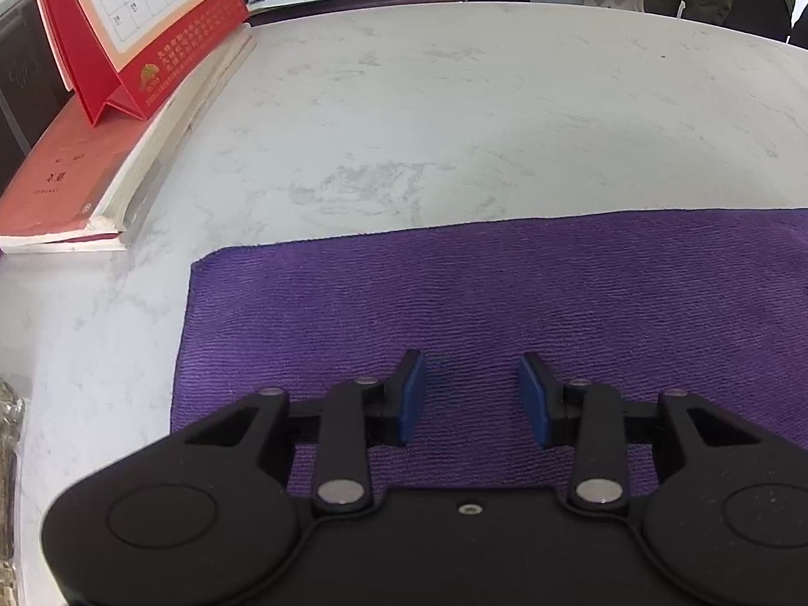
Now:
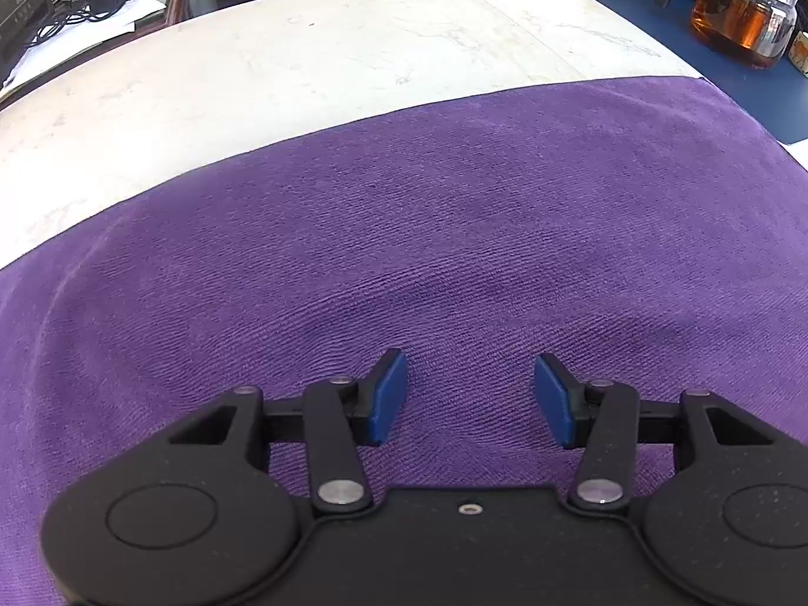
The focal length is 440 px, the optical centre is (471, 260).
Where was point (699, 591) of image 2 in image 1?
on the gripper
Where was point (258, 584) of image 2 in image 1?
on the gripper
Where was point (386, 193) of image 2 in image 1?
[788, 266]
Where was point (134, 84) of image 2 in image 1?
[471, 51]
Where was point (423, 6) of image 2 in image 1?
[750, 69]
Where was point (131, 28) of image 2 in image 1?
out of view
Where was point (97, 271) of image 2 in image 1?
[494, 257]
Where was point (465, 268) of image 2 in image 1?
out of view
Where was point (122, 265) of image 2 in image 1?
[534, 260]
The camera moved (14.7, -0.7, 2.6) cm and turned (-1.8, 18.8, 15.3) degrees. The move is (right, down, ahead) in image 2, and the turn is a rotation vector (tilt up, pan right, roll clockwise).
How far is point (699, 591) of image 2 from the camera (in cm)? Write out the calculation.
In image 1: it moves with the camera, so can't triangulate
Depth ≈ 3.8 cm
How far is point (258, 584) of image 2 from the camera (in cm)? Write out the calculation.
In image 1: it moves with the camera, so can't triangulate
Depth ≈ 4.0 cm
